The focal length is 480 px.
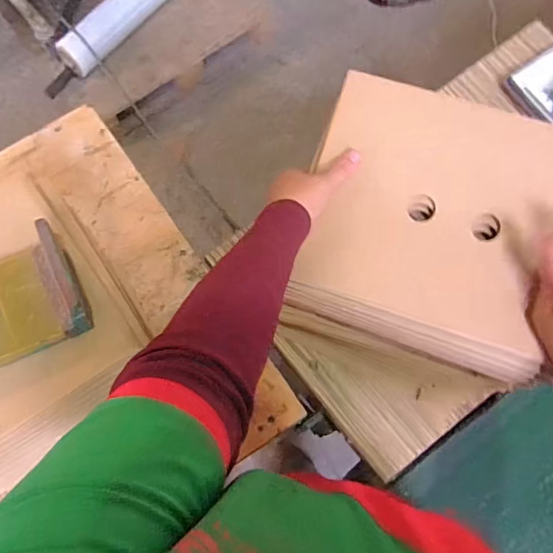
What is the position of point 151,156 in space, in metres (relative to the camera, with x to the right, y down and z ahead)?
(-0.409, -0.379, 1.605)

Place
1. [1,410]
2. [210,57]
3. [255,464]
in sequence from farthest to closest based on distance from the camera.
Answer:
[210,57] > [255,464] > [1,410]

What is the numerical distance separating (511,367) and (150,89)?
145.2 cm

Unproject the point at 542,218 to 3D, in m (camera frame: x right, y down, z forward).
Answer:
(0.274, -0.056, 0.534)

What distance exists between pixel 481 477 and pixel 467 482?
22mm

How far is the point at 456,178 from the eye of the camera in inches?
21.33

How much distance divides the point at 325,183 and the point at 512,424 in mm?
465

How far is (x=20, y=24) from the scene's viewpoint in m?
1.729

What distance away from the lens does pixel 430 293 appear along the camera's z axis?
55.8 cm

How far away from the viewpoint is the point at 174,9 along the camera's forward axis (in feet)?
5.435

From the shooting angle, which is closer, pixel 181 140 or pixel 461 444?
pixel 461 444

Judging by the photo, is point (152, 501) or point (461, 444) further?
point (461, 444)

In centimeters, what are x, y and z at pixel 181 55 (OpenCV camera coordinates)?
(-31.5, -70.2, 165.3)

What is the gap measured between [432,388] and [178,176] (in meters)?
1.141

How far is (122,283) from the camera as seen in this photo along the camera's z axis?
691mm

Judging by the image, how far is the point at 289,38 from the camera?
178.0cm

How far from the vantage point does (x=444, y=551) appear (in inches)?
11.00

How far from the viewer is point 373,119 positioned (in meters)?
0.551

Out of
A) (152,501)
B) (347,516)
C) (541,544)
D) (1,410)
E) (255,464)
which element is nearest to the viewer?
(152,501)

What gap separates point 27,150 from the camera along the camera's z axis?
2.549ft

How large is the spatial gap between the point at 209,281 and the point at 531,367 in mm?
349

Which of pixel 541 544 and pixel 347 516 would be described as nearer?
pixel 347 516

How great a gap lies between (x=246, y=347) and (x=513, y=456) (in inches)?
21.42
